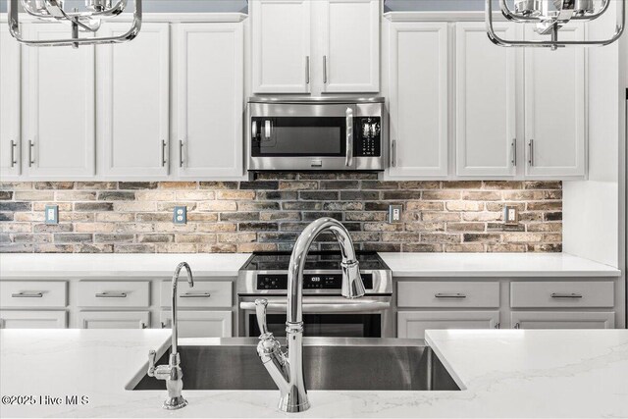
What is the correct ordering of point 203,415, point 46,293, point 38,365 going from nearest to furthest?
point 203,415 < point 38,365 < point 46,293

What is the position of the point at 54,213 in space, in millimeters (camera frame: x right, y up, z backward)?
(-1622, -25, -3242)

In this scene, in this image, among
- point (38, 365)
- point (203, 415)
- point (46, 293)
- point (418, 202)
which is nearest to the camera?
point (203, 415)

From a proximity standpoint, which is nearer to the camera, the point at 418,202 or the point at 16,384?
the point at 16,384

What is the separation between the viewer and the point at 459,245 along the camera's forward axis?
3303 millimetres

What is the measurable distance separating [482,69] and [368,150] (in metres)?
0.80

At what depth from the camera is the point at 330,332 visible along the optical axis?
2635 millimetres

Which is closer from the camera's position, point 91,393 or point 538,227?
point 91,393

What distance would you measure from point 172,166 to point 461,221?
5.92ft

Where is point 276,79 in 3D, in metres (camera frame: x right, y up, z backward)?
(-0.21, 0.74, -2.95)

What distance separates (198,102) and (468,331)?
205cm

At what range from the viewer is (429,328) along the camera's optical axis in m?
2.67

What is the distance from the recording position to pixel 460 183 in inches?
128

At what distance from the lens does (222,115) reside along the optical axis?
9.70 feet

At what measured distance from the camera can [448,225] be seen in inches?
129

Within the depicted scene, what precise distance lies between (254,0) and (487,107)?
1452 millimetres

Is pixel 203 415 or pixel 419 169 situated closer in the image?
pixel 203 415

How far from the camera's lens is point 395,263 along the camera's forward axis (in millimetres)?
2873

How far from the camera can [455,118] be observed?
2.95 meters

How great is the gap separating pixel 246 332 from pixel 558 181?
2.12 meters

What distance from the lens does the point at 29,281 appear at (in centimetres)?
267

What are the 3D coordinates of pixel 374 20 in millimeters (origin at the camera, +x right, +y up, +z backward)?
(343, 1077, -2951)

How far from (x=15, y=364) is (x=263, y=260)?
1792 millimetres
